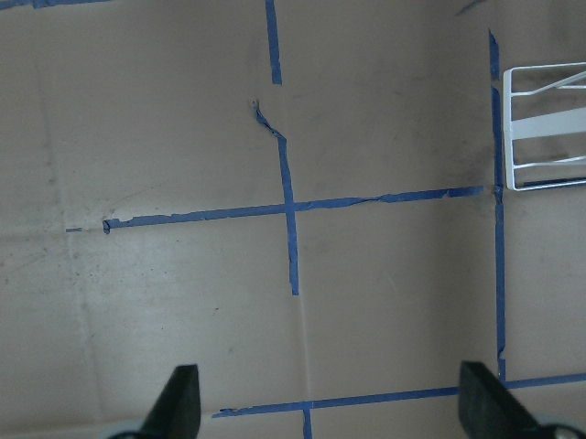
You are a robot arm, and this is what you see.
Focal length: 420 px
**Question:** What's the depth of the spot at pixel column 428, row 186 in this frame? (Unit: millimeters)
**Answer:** 475 mm

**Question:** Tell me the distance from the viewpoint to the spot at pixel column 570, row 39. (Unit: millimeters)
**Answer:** 458 mm

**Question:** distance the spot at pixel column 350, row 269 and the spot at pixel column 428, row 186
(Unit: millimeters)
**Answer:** 129 mm

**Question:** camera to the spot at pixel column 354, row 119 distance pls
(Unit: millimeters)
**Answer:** 462 mm

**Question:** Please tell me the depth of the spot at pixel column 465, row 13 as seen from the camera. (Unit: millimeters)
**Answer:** 451 mm

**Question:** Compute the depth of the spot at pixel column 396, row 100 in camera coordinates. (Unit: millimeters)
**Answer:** 461 mm

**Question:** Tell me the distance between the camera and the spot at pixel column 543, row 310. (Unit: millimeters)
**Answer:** 499 mm

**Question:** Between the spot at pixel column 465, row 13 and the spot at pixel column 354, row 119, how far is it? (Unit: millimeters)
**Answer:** 162 mm

